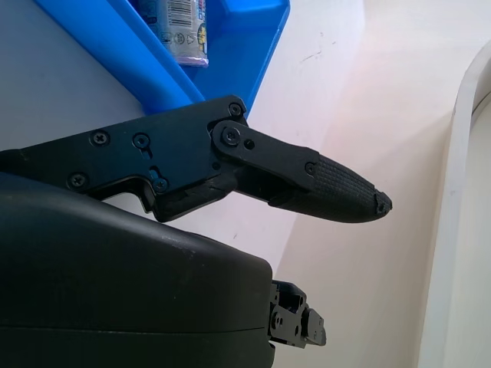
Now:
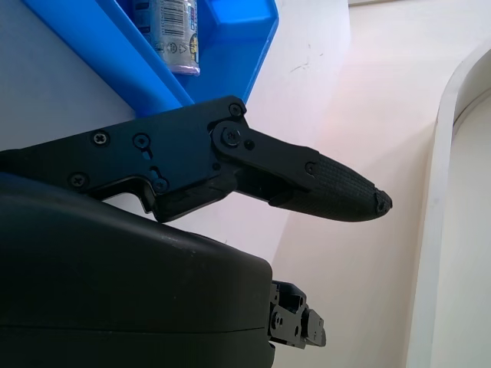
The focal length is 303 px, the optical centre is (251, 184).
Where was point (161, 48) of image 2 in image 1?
[168, 39]
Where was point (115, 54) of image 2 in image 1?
[121, 46]
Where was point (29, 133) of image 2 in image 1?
[36, 129]
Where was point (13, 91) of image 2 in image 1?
[19, 86]
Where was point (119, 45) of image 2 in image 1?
[124, 37]
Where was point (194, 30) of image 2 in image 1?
[202, 19]
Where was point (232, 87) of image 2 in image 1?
[241, 80]
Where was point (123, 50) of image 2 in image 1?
[128, 42]
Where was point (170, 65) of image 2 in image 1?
[178, 57]
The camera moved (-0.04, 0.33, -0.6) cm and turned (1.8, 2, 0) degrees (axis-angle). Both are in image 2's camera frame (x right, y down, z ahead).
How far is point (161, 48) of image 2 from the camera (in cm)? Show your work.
Same point in image 1: (168, 39)
Lens distortion: small
With the camera's turn undone = (168, 39) rotated by (-1.8, -2, 0) degrees = (158, 49)
Disparity in x = 158 - 161 = -3 px, too small to triangulate
Depth: about 22.5 cm
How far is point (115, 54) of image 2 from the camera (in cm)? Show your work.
Same point in image 1: (121, 46)
Lens distortion: small
With the camera's turn undone = (121, 46) rotated by (-1.8, -2, 0) degrees = (110, 55)
Disparity in x = 110 - 115 = -5 px, too small to triangulate
Depth: about 18.9 cm
